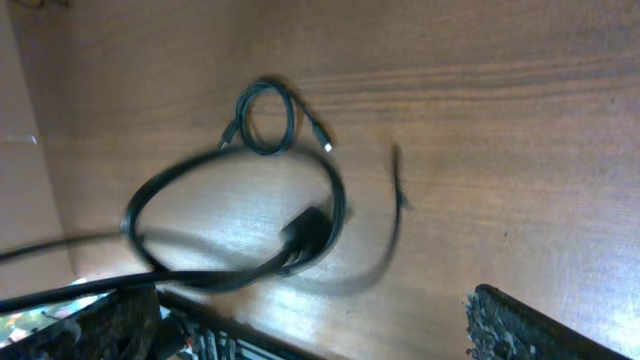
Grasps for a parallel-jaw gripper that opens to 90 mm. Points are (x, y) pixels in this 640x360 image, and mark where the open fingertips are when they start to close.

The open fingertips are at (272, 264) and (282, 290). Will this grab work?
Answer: No

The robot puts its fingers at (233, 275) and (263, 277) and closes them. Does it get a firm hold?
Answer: No

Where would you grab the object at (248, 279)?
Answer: [[244, 261], [255, 288]]

